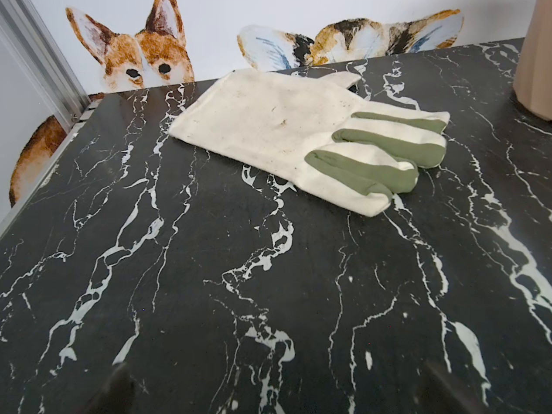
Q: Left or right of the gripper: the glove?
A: right
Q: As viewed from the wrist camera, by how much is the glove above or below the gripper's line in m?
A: up 0.023
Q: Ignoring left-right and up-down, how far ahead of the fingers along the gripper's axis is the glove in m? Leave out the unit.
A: 0.213
